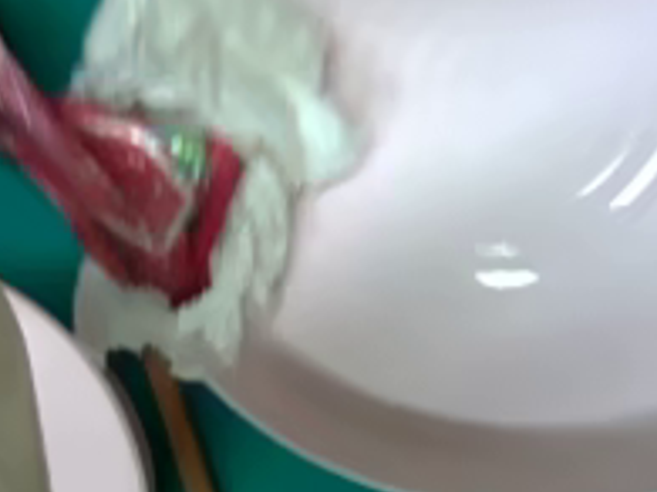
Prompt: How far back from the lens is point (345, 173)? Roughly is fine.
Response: Approximately 27 centimeters.

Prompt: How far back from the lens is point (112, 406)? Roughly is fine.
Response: Approximately 24 centimeters.

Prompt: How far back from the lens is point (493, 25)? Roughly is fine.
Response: Approximately 27 centimeters.

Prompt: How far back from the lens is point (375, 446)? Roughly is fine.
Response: Approximately 25 centimeters.

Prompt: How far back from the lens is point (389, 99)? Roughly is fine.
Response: Approximately 27 centimeters.

